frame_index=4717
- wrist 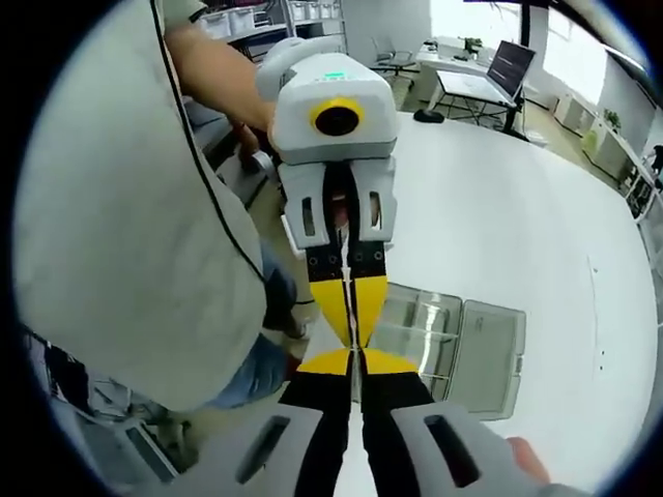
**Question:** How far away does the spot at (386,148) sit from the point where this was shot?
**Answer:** About 13.0 centimeters.

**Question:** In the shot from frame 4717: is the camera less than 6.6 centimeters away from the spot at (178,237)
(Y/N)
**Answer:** N

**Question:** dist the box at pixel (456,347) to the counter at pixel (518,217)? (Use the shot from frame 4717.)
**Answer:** Approximately 32.6 centimeters.

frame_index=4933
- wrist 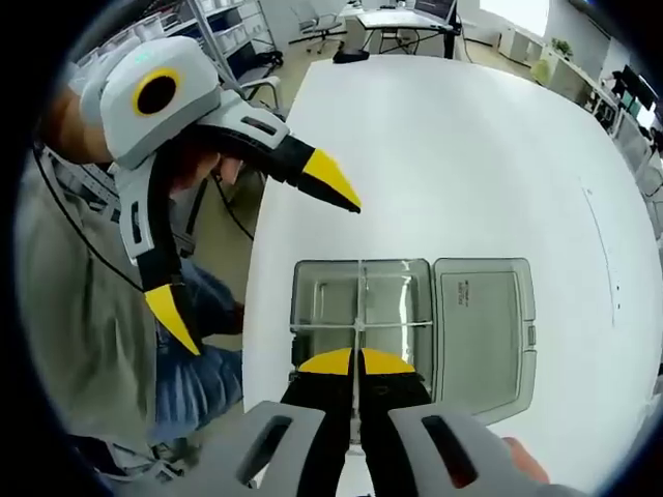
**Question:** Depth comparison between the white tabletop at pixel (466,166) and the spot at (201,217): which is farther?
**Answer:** The spot at (201,217) is the more distant one.

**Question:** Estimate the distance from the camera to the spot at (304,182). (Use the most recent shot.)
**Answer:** About 13.1 centimeters from the camera.

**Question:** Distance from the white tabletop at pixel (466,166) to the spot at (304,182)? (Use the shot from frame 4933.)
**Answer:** Around 24.7 centimeters, point to point.

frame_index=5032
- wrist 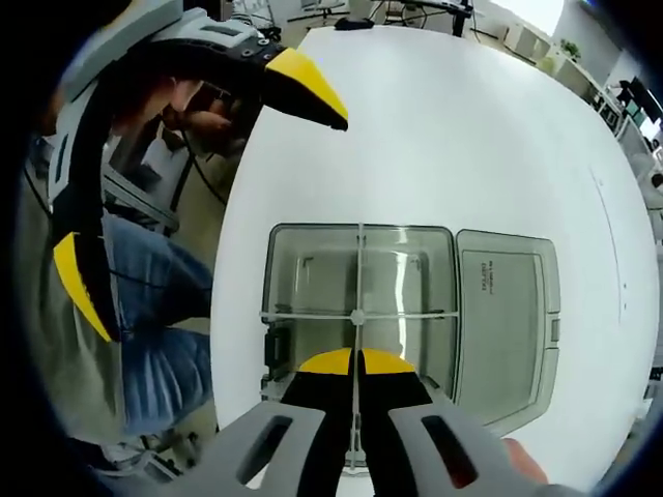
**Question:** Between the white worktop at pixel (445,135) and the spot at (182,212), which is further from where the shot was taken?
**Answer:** The spot at (182,212), by depth.

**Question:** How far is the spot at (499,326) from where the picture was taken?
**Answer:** Around 13.8 centimeters.

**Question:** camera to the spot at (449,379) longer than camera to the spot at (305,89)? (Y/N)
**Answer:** Y

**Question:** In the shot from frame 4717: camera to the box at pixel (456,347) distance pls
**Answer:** Close to 23.0 centimeters.

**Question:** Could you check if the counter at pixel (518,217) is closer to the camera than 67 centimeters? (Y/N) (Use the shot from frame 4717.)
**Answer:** Y

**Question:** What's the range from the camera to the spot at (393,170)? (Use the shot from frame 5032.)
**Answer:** 19.5 centimeters.

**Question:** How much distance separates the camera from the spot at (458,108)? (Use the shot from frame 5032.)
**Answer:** Approximately 21.9 centimeters.

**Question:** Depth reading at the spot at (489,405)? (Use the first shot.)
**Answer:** 19.9 centimeters.

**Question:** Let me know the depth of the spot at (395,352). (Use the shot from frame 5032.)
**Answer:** It's roughly 15.2 centimeters from the lens.

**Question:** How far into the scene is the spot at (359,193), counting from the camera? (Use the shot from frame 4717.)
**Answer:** Close to 14.1 centimeters.

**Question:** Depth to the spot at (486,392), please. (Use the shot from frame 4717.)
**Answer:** I'd estimate 21.2 centimeters.

